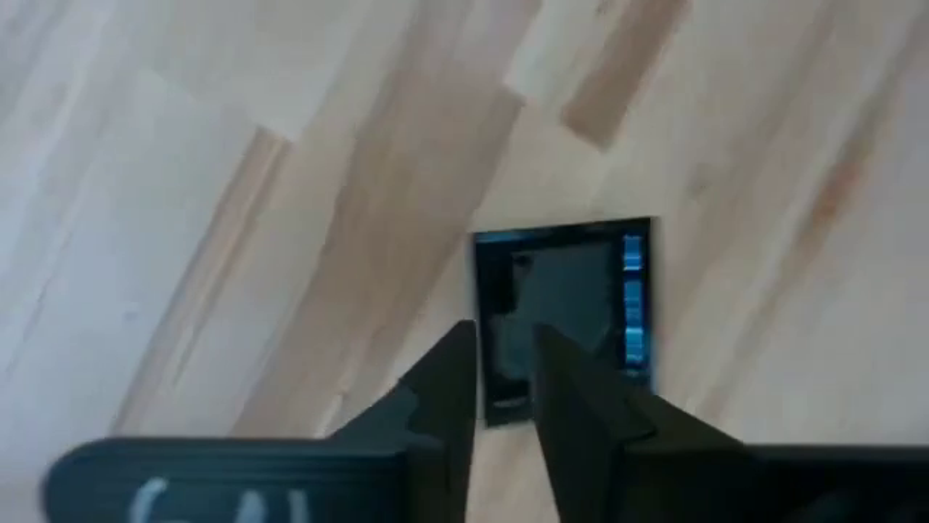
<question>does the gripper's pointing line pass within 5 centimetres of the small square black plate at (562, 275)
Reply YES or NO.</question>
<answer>YES.</answer>
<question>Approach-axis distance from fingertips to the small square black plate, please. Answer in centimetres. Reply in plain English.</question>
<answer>Around 5.1 centimetres forward.</answer>
